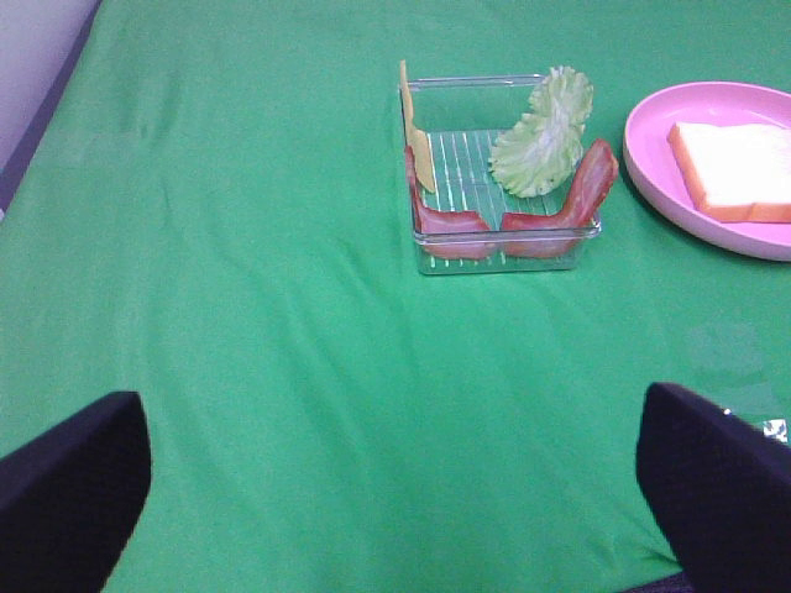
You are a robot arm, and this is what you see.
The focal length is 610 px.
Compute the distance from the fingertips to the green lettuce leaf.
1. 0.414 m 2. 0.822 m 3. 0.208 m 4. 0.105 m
1.
